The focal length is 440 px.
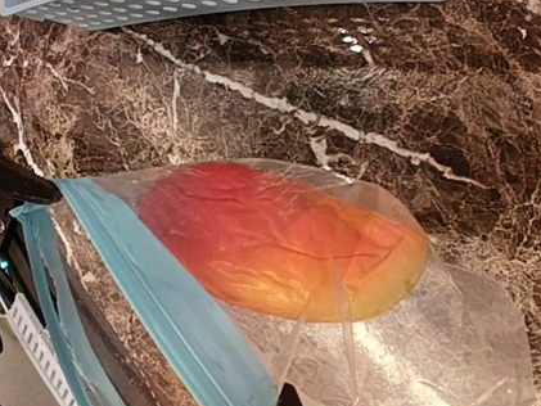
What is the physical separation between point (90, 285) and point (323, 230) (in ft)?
0.778

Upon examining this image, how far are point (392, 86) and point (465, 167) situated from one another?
0.179ft

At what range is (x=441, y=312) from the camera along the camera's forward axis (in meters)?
0.199

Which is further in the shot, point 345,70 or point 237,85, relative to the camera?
point 237,85

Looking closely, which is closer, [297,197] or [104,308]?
[297,197]

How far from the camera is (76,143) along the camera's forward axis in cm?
32.5

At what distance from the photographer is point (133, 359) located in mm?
303

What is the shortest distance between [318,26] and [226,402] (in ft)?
0.674

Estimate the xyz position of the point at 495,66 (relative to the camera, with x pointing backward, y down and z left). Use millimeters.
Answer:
(-186, -64, -109)

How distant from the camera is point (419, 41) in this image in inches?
7.98

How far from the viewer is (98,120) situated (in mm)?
312

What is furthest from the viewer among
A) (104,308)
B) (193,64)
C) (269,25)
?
(104,308)

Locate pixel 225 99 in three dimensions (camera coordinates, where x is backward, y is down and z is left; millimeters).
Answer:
(-257, -62, 27)

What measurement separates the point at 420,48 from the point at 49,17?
239 millimetres

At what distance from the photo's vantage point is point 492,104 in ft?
0.617

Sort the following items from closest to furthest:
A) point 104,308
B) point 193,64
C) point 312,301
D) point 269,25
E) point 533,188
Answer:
point 312,301, point 533,188, point 269,25, point 193,64, point 104,308

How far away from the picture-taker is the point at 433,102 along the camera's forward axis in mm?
202

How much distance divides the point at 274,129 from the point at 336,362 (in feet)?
0.427

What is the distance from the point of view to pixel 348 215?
0.160 m

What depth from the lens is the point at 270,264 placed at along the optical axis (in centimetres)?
14.8

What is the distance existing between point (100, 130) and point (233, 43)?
0.126m

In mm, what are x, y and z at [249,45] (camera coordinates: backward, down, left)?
(-248, -93, 12)
